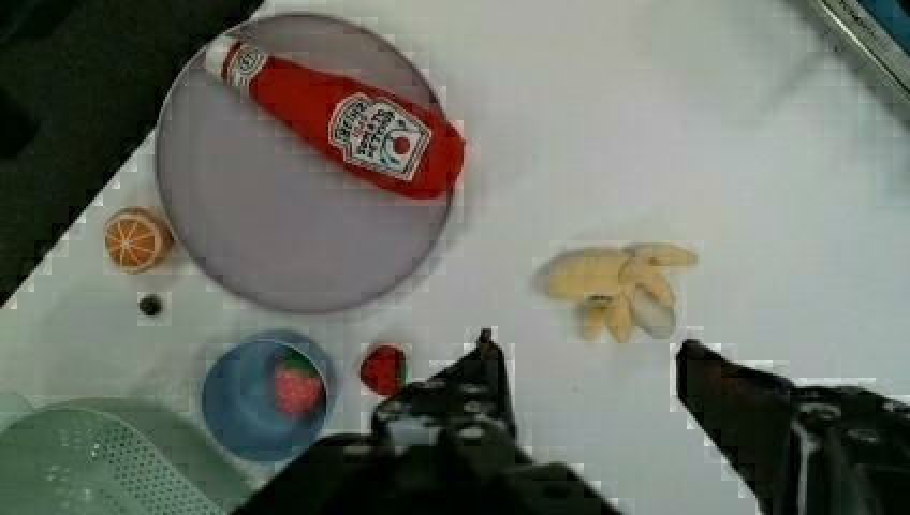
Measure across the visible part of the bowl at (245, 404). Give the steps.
True size ≈ 11.0 cm
Opposite edges: (220, 445), (319, 347)
Size in the image = √((319 − 220)² + (445 − 347)²) = 139 px
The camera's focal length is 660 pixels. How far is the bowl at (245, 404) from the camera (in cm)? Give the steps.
Distance from the camera = focal length × true size / size in the image = 660 × 11.0 / 139 = 52.2 cm
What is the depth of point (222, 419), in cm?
54.5
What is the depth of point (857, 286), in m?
0.578
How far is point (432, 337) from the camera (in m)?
0.573
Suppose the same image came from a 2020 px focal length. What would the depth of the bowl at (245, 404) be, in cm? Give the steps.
Distance from the camera = focal length × true size / size in the image = 2020 × 11.0 / 139 = 159.9 cm
